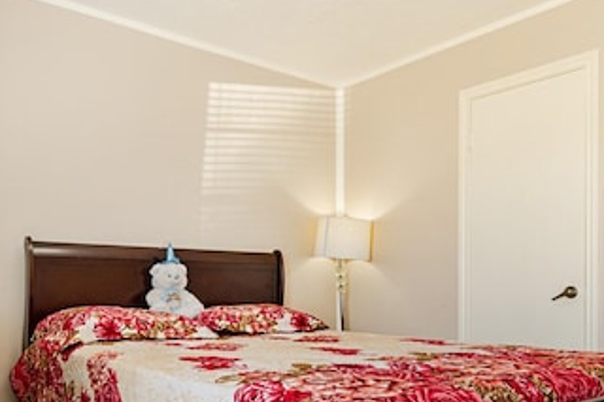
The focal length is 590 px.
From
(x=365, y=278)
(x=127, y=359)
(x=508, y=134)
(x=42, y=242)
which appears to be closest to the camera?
(x=127, y=359)

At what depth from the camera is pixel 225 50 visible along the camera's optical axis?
3.81 meters

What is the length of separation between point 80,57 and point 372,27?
165cm

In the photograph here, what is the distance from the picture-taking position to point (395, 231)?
13.2ft

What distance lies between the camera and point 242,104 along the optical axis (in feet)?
12.7

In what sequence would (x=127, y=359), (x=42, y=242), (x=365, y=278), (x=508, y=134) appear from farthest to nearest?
(x=365, y=278) → (x=508, y=134) → (x=42, y=242) → (x=127, y=359)

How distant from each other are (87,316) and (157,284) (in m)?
0.65

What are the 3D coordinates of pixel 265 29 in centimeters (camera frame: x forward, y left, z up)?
(355, 23, 97)

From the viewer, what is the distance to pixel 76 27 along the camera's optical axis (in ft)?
10.4

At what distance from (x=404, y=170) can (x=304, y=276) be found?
962 mm

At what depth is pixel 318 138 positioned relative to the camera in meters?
4.33

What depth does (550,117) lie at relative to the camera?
11.1 feet

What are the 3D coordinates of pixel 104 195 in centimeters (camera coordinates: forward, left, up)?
(314, 107, 3)

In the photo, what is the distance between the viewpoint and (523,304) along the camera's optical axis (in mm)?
3332

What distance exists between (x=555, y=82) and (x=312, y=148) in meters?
1.56

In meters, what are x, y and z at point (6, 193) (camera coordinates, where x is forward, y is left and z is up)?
(2.80, 1.45, 0.04)

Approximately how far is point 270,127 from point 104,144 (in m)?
1.22

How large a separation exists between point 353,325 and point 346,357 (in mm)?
2219

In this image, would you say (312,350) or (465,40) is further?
(465,40)

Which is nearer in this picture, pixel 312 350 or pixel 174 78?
pixel 312 350

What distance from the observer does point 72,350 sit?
232 centimetres

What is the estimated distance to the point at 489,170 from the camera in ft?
11.8

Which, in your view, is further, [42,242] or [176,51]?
[176,51]
